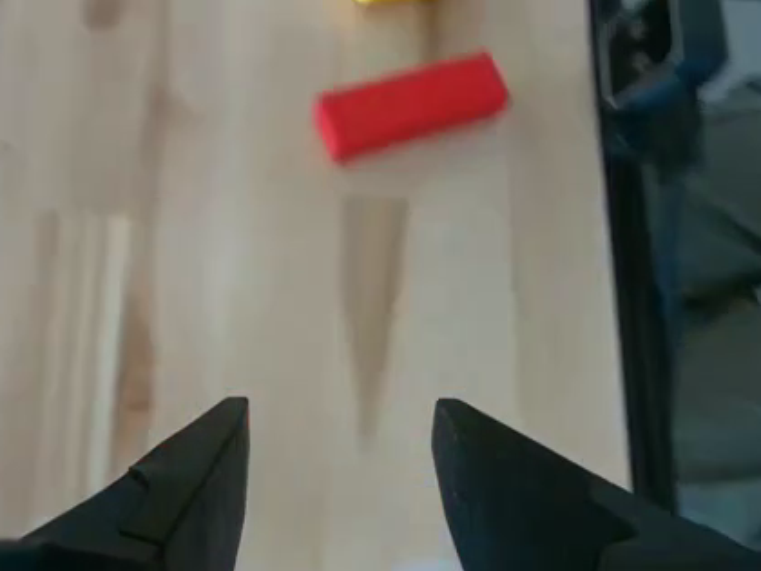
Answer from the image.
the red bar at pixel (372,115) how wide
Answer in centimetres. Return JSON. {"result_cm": 3.0}
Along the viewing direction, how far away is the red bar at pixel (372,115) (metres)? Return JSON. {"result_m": 0.269}
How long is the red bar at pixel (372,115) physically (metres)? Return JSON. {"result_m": 0.093}
